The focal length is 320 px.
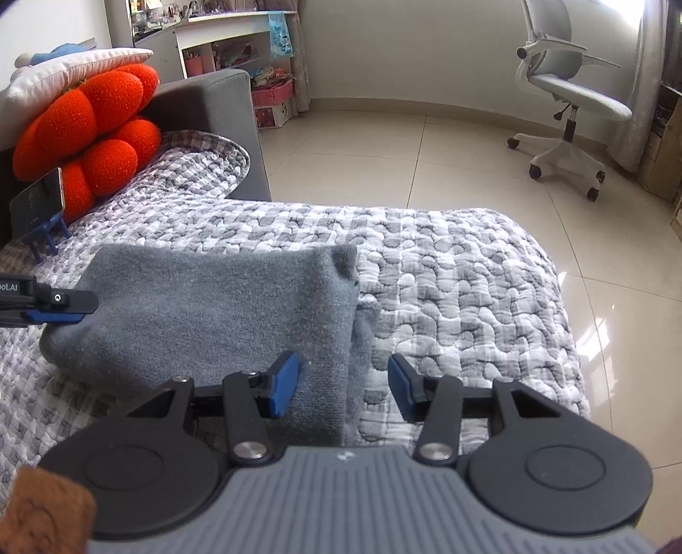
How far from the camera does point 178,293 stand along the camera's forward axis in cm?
21.6

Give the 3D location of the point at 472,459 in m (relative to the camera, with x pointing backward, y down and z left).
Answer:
(-0.051, 0.034, -0.025)

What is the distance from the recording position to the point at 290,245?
1.007 feet

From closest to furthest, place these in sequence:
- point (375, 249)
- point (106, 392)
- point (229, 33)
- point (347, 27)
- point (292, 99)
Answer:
point (106, 392)
point (375, 249)
point (229, 33)
point (347, 27)
point (292, 99)

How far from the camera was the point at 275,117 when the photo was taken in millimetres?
1720

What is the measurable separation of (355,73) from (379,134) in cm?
57.1

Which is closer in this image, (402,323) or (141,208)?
(402,323)

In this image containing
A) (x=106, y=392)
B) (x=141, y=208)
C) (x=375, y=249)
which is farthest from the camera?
(x=141, y=208)

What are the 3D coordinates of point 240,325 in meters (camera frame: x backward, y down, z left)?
(-0.197, 0.027, 0.066)

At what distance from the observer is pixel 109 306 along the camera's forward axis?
0.21 metres

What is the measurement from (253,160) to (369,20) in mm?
1491

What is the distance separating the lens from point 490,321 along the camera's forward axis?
0.23 m

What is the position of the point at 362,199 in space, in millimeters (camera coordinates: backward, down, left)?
(-1132, -307, -71)

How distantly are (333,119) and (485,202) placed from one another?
3.854ft

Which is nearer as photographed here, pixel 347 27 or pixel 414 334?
pixel 414 334

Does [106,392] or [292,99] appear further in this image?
[292,99]

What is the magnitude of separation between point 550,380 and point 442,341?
3.54 inches

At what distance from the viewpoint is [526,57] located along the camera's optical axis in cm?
92.7

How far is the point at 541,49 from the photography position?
2.779ft

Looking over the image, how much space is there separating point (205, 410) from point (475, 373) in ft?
0.58

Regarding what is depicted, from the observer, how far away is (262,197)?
2.735 ft

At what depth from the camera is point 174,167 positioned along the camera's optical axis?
20.21 inches

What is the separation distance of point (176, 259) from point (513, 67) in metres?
2.06
